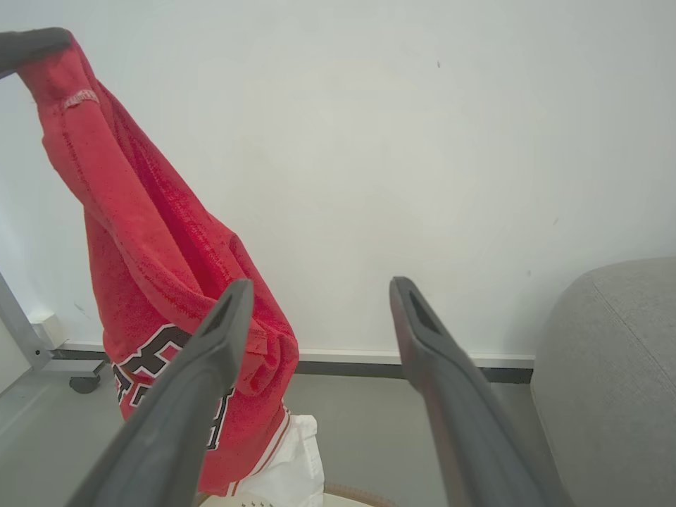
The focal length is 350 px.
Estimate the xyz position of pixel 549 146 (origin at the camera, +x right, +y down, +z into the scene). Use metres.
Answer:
(0.312, -0.158, 0.517)

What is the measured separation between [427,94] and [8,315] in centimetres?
99.4

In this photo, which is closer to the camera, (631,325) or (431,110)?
(631,325)

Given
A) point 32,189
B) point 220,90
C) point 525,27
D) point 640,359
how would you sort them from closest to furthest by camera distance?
1. point 640,359
2. point 525,27
3. point 220,90
4. point 32,189

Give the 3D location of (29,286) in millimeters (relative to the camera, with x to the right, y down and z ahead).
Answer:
(-799, 85, 850)

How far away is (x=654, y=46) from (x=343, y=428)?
75.5 centimetres

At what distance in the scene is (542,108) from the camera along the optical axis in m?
0.50

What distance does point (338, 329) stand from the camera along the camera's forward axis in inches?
28.31

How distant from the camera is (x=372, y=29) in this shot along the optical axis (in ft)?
1.67

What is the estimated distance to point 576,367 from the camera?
398mm

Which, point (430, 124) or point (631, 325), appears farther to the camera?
point (430, 124)

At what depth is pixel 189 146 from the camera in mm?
626

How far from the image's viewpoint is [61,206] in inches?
28.84

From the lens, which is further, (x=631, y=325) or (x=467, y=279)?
(x=467, y=279)

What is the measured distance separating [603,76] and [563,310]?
12.66 inches

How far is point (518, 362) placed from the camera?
2.147ft

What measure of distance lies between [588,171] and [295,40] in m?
0.48

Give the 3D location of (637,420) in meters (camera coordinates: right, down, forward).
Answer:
(0.271, 0.150, 0.290)

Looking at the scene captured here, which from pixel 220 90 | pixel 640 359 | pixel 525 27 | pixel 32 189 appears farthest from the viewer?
pixel 32 189

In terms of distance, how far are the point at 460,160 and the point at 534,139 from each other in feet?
0.35

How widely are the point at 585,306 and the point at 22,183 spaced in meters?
1.07

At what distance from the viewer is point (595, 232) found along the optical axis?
1.799 feet

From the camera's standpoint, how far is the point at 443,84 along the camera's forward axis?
51.5cm
